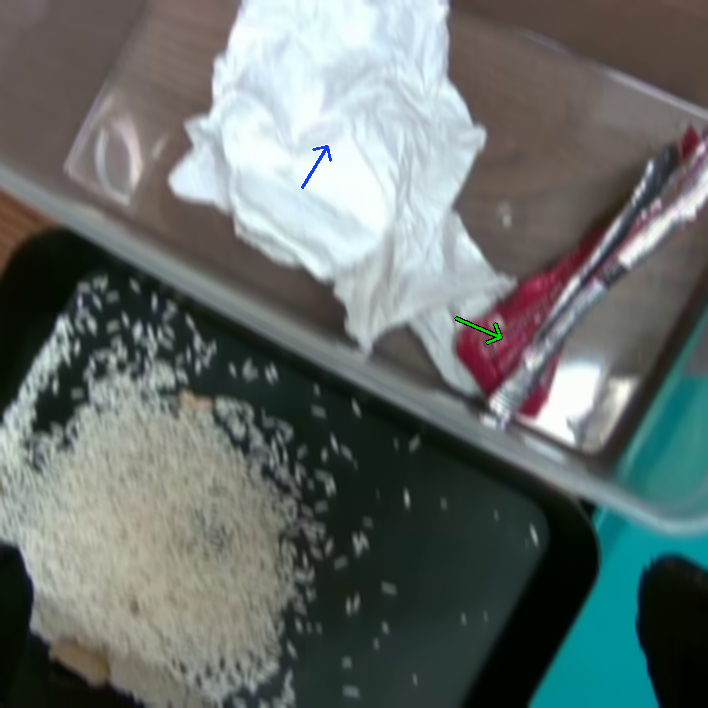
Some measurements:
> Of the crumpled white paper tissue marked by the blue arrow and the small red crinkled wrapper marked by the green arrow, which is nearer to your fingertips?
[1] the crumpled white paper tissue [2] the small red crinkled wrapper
[2]
